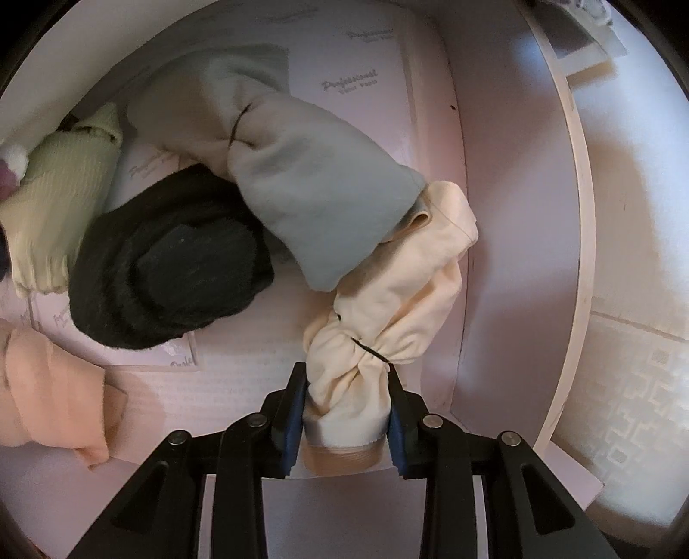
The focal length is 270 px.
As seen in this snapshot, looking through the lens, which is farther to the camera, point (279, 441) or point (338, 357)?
point (338, 357)

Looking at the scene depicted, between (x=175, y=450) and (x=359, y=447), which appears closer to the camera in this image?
(x=175, y=450)

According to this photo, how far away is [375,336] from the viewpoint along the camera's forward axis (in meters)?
0.110

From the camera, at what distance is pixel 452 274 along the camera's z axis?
108mm

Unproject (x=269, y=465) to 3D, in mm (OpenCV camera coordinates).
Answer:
(-22, 56, 69)

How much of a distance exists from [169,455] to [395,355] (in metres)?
0.101

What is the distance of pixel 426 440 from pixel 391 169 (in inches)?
3.96

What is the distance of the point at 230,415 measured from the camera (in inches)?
5.63

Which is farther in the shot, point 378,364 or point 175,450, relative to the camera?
point 378,364

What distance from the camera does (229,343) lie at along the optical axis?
0.135 metres

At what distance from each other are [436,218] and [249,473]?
0.367 feet

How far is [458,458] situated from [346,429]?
0.049 meters

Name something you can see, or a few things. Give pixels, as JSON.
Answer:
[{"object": "pale grey-blue soft roll", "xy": [309, 189]}, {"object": "thin dark band", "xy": [370, 350]}]

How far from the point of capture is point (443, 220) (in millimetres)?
99

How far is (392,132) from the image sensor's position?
0.123m

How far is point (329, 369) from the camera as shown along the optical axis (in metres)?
0.106

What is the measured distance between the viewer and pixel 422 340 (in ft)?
0.370

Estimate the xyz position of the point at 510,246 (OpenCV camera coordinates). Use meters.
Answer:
(0.088, -0.023, 0.112)
